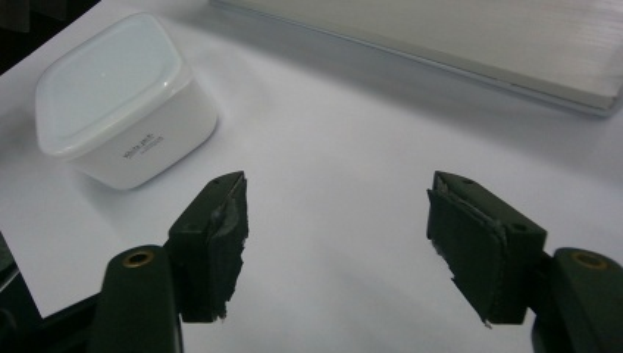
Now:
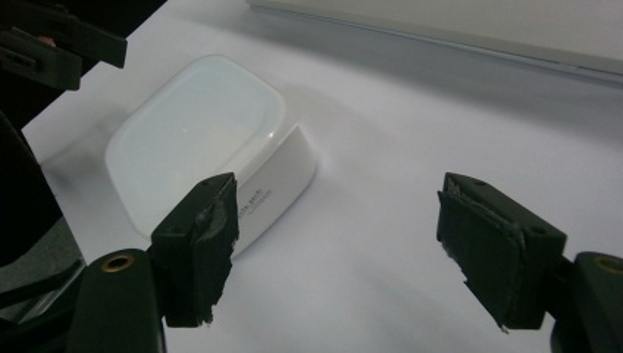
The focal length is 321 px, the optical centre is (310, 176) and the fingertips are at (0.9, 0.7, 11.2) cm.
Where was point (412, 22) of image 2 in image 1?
[364, 30]
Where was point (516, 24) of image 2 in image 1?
[458, 39]
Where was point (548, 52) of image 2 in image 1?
[486, 68]
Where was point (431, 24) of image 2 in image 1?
[382, 33]
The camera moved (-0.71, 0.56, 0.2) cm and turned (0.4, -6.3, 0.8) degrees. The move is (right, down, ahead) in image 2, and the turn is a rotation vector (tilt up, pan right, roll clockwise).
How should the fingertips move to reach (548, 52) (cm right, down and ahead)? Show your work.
In image 1: (486, 68)
Lens distortion: small, but the parallax is too slight for a reliable depth
Depth by eye ≈ 19.4 cm
Right of the camera ≈ 14.6 cm
Down from the camera ≈ -7.6 cm
Offset = (right, down, depth) − fingertips = (14.6, -7.6, 19.4) − (0.9, 0.7, 11.2) = (13.7, -8.3, 8.2) cm
Between the fingers? no
